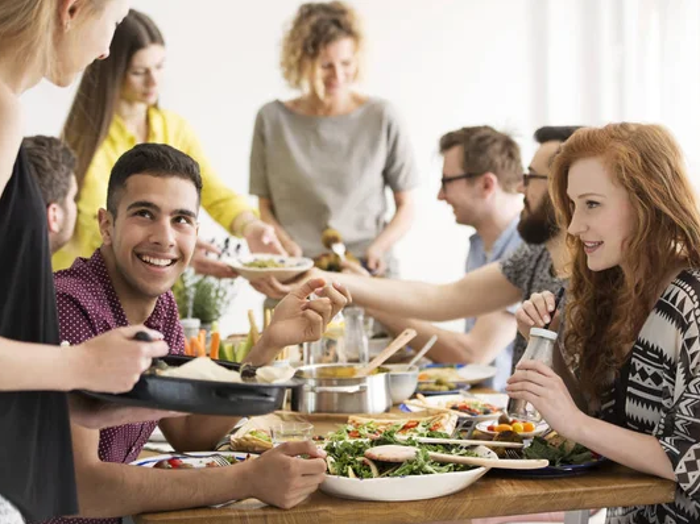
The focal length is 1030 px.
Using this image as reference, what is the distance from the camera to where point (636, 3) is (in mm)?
5609

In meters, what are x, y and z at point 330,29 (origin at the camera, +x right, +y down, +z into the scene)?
(-0.09, -1.05, 4.65)

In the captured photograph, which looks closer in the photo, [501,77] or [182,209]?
[182,209]

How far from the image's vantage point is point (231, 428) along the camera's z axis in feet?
7.42

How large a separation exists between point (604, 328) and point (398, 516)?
759mm

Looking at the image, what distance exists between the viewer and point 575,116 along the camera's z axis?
6.69 metres

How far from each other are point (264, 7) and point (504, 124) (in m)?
1.79

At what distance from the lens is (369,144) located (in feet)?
16.1

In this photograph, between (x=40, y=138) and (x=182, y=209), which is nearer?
(x=182, y=209)

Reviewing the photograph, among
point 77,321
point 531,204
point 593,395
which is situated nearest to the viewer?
point 77,321

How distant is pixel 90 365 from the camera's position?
1.29m

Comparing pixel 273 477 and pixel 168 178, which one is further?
pixel 168 178

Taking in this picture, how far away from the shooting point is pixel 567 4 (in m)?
6.73

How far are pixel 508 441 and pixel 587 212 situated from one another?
490mm

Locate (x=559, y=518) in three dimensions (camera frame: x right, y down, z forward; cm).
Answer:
(57, 70, 279)

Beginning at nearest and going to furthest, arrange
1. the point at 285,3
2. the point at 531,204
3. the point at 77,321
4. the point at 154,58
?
1. the point at 77,321
2. the point at 531,204
3. the point at 154,58
4. the point at 285,3

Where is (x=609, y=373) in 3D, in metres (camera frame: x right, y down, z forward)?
(0.55, 0.23, 2.17)

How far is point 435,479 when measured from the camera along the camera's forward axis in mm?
1701

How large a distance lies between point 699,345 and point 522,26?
5.52 meters

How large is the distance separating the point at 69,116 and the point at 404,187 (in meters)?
1.65

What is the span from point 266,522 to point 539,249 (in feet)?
5.75

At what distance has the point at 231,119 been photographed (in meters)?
6.61

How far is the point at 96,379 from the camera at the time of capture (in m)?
1.30
